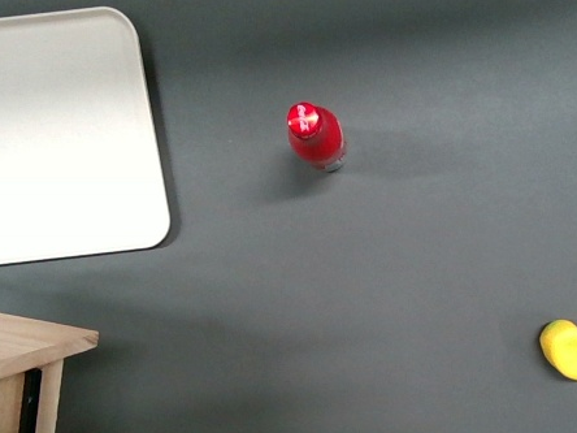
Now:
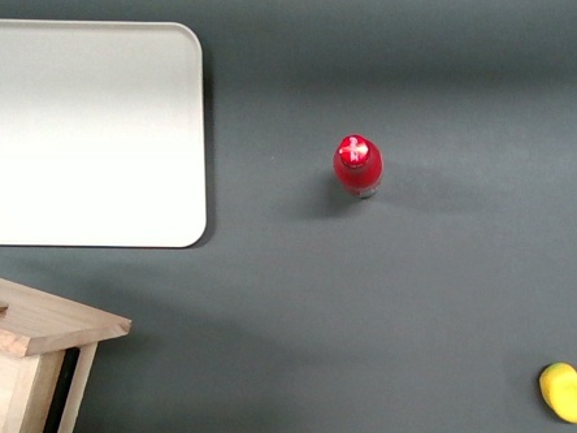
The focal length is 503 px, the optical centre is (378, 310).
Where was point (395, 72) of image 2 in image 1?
[347, 30]
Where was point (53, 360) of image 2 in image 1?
[12, 385]
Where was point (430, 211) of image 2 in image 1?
[403, 176]
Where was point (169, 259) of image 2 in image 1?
[139, 261]
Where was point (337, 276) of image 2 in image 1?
[314, 257]
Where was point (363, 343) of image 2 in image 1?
[350, 325]
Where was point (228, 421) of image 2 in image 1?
[222, 421]
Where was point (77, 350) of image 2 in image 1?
[38, 371]
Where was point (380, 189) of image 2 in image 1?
[347, 159]
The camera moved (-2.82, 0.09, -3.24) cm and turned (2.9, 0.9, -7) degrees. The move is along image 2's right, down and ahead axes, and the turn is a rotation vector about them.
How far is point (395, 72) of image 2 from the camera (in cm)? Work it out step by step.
Same point in image 1: (347, 30)
Lens distortion: small
With the camera's turn undone = (347, 30) rotated by (-2.9, -0.9, 7) degrees = (372, 60)
Shift in x = 372 - 395 = -23 px
Pixels from centre = 372 - 378 = -6 px
Depth = (focal length * move right - pixels from centre * move ahead) / shift = (503 * (-2.82) - (-6) * (-3.24)) / (-23) = (-1418.46 - 19.44) / (-23) = -1437.9 / (-23) = 62.5 cm
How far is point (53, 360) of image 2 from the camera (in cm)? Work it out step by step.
Same point in image 1: (12, 385)
Lens distortion: small
With the camera's turn undone = (12, 385) rotated by (-2.9, -0.9, 7) degrees = (-11, 366)
Shift in x = -11 - 53 = -64 px
Pixels from centre = -11 - 378 = -389 px
Depth = (focal length * move right - pixels from centre * move ahead) / shift = (503 * (-2.82) - (-389) * (-3.24)) / (-64) = (-1418.46 - 1260.36) / (-64) = -2678.82 / (-64) = 41.9 cm
